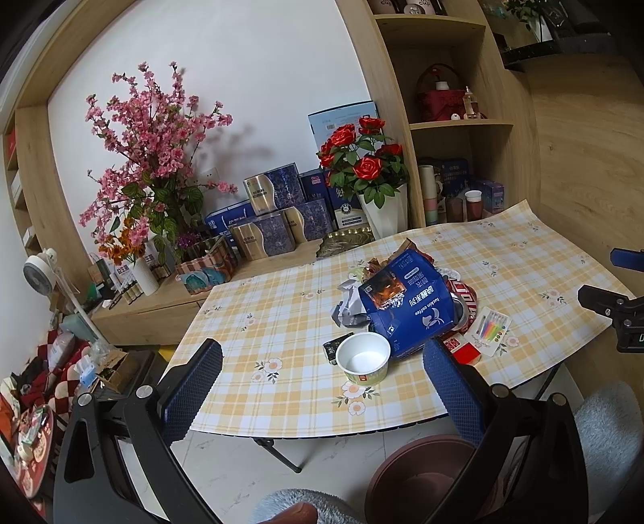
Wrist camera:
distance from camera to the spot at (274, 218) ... 0.94m
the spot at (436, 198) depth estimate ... 0.76m
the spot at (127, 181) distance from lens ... 0.76m
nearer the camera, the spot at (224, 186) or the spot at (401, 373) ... the spot at (401, 373)
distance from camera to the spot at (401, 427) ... 0.29m
